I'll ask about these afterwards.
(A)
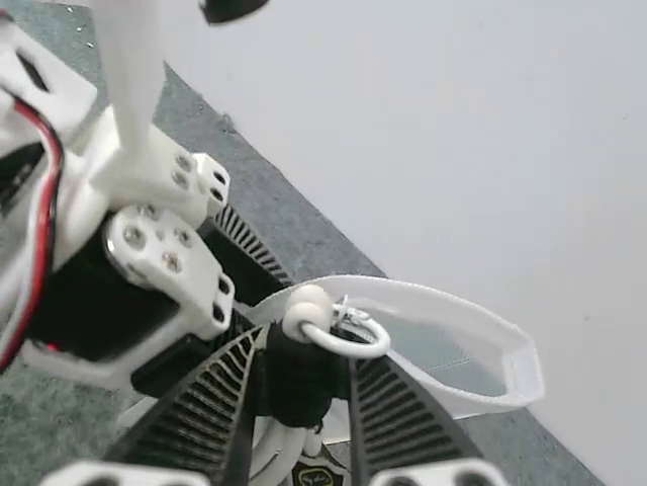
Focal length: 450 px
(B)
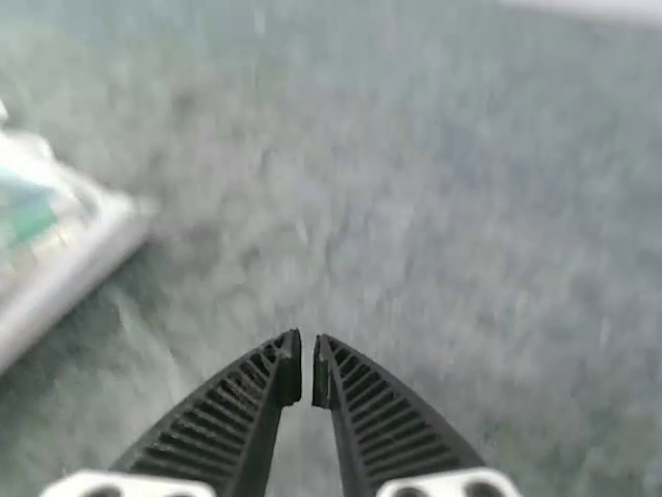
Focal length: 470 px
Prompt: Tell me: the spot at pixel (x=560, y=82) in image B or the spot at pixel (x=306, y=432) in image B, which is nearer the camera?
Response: the spot at pixel (x=306, y=432) in image B

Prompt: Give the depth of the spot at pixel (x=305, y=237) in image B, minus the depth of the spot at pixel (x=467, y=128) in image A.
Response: -25.2 cm

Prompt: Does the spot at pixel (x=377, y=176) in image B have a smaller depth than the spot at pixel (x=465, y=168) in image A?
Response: yes

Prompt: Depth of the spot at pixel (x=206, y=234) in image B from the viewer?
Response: 24.7 cm

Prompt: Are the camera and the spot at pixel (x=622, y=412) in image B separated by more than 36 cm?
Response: no

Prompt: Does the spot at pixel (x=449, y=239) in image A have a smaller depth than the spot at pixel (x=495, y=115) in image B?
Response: no

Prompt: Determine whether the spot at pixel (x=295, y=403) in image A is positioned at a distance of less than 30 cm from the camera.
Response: yes

